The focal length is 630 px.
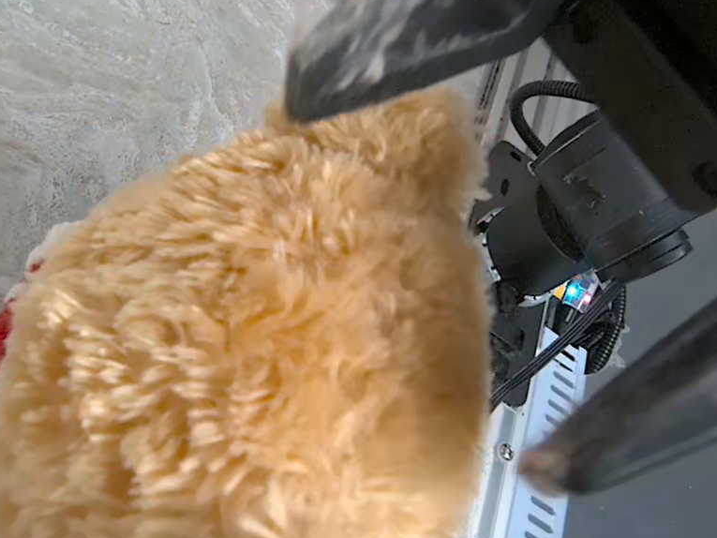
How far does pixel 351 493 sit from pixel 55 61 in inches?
14.20

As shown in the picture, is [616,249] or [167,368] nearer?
[167,368]

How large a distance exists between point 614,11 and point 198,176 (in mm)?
89

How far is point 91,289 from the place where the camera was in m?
0.102

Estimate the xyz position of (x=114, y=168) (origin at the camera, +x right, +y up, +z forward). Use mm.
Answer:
(-147, 55, 357)

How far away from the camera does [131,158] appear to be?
36.5 centimetres

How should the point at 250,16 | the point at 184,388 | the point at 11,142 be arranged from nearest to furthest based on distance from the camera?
the point at 184,388
the point at 11,142
the point at 250,16

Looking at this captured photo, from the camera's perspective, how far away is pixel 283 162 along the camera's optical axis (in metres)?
0.114

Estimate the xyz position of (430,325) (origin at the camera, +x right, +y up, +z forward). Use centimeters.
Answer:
(1.1, -0.9, 10.7)

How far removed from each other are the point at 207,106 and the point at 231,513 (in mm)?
358

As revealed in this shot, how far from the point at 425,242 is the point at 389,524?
4.4 cm

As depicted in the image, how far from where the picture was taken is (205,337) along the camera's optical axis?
0.319ft

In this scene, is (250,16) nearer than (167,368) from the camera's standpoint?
No

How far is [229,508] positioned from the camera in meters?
0.087

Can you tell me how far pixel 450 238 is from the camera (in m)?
0.114

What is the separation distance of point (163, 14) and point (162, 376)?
1.262 feet

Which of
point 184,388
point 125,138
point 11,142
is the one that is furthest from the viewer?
point 125,138

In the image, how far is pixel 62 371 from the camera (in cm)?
9.7

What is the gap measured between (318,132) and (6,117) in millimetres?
298

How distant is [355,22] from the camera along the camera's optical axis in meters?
0.091

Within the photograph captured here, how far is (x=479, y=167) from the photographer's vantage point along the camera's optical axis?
12.4cm

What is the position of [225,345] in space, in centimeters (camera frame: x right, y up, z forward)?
(-2.2, -1.1, 9.7)

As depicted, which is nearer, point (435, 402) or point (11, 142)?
point (435, 402)
